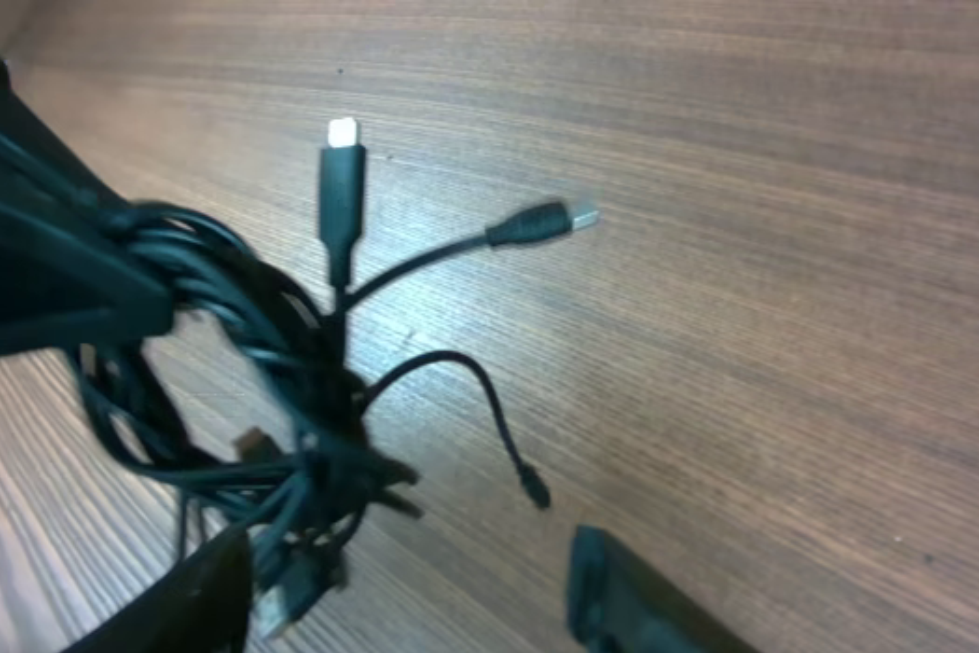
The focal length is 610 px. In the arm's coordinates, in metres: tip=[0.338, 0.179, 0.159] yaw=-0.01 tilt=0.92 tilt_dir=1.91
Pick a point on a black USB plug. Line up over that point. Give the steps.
Black USB plug: pixel (344, 155)
Spot straight below the gripper: (595, 584)
Error right in the image ≈ -0.024 m
Error up in the image ≈ 0.092 m
Image right, in the arm's axes = (cos(yaw), sin(yaw)) = (cos(-0.01), sin(-0.01)) = (1.000, -0.010)
Image up, in the arm's axes = (-sin(yaw), cos(yaw)) = (0.010, 1.000)
Move = error right * image right + error up * image up = -0.024 * (1.000, -0.010) + 0.092 * (0.010, 1.000) = (-0.023, 0.092) m
Goal = tip + move = (0.338, 0.179) + (-0.023, 0.092) = (0.315, 0.271) m
Distance to move = sqrt((-0.023)^2 + 0.092^2) = 0.095 m
Lined up to begin with (within 0.02 m)? 0.095 >= 0.02, so no
